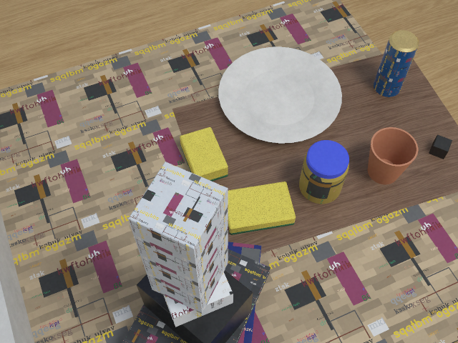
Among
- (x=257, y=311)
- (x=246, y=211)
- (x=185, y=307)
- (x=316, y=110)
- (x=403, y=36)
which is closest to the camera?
(x=185, y=307)

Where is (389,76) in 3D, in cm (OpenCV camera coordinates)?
(30.0, -17.7, 104.5)

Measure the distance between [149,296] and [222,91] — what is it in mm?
476

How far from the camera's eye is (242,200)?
3.108 ft

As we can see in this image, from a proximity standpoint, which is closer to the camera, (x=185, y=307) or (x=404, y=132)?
(x=185, y=307)

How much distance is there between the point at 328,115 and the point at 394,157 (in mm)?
146

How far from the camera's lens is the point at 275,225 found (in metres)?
0.941

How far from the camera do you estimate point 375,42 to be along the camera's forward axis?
92.93 inches

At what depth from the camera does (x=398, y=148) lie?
984 millimetres

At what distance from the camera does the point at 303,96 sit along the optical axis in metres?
1.092

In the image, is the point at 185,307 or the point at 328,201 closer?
the point at 185,307

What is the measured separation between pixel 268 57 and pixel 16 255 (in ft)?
1.980

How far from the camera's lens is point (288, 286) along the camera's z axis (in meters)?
0.897

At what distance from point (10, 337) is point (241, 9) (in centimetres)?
198.5

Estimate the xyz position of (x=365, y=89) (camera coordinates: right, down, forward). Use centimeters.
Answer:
(26.9, -16.2, 110.7)

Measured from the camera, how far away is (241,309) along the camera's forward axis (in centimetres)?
75.3

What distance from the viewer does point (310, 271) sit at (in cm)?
91.0
